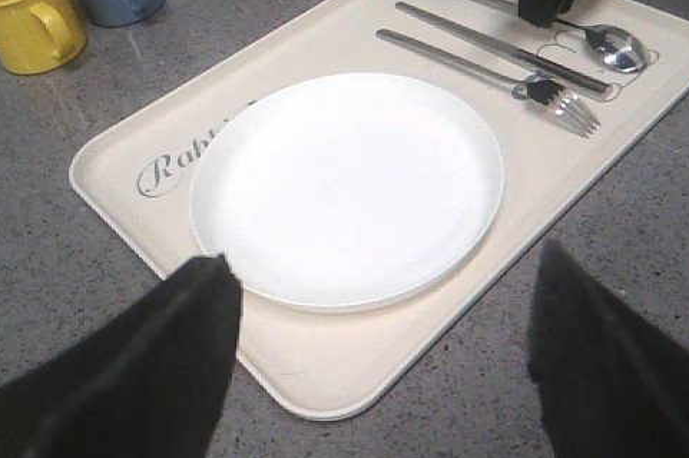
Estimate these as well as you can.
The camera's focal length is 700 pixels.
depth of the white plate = 16.8 inches
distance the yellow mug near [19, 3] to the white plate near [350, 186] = 11.0 inches
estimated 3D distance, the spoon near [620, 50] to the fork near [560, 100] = 2.9 inches
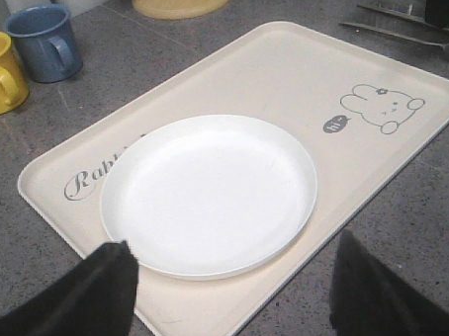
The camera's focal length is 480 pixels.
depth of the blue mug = 22.9 inches
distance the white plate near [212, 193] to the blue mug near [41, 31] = 12.6 inches
